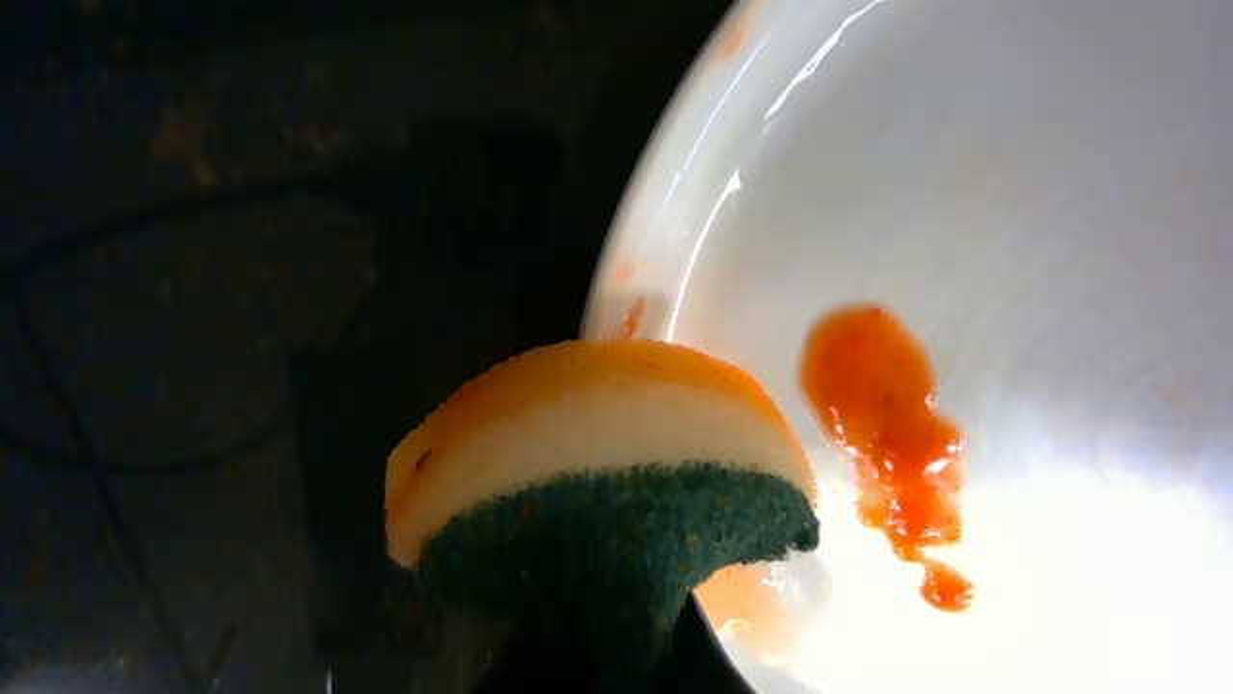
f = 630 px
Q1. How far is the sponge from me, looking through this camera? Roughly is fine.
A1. Its depth is about 0.07 metres.

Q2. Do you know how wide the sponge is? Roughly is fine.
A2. About 0.05 metres.

